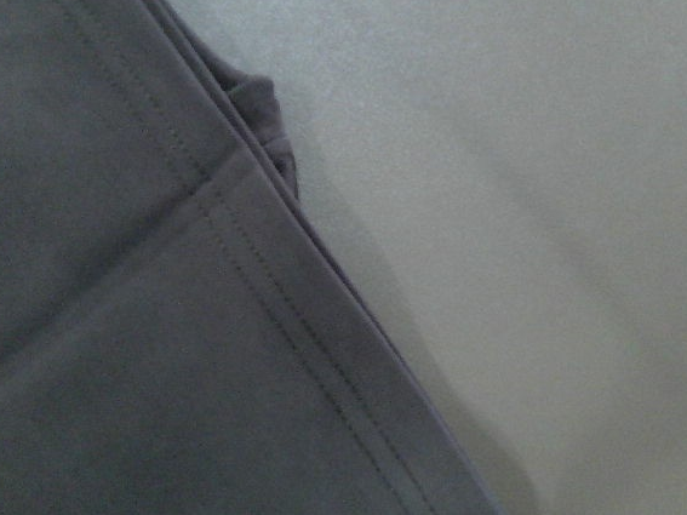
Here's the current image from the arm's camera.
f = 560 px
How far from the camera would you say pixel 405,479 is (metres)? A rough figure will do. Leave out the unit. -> 0.14
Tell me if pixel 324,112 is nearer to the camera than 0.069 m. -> no
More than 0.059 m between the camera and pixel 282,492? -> yes
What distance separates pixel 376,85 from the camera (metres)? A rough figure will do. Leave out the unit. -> 0.16
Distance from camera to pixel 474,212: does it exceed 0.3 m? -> no
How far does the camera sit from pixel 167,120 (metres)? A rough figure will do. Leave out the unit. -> 0.16
